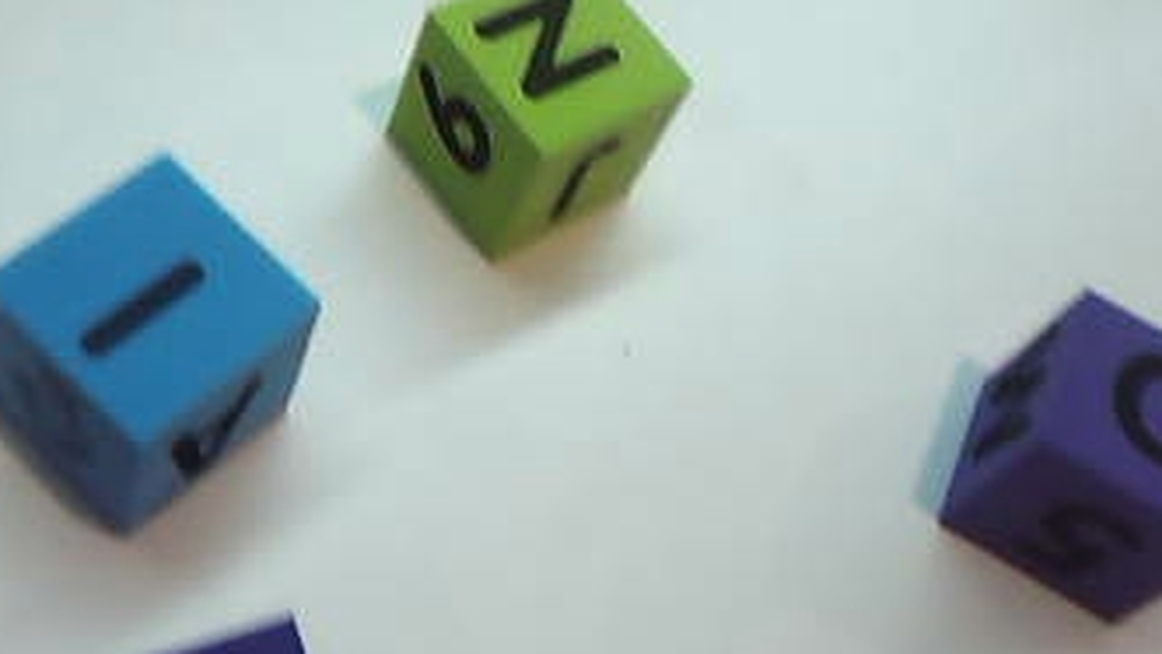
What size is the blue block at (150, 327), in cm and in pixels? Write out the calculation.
Real size ≈ 6.7 cm
Opposite edges: (26, 444), (248, 236)
Size in pixels = √((248 - 26)² + (444 - 236)²) = 304 px
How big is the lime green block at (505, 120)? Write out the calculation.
Real size ≈ 6.8 cm
Opposite edges: (428, 181), (634, 19)
Size in pixels = √((634 - 428)² + (181 - 19)²) = 262 px
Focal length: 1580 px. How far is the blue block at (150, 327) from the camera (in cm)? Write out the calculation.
Distance = focal length · real size / size in pixels = 1580 · 6.7 / 304 = 34.8 cm
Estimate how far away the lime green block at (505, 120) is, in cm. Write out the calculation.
Distance = focal length · real size / size in pixels = 1580 · 6.8 / 262 = 41.0 cm
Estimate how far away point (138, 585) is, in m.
0.345
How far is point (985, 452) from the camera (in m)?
0.398
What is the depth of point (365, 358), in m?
0.389
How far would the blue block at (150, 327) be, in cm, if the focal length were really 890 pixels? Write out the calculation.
Distance = focal length · real size / size in pixels = 890 · 6.7 / 304 = 19.6 cm
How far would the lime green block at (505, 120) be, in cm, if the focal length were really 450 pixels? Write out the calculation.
Distance = focal length · real size / size in pixels = 450 · 6.8 / 262 = 11.7 cm
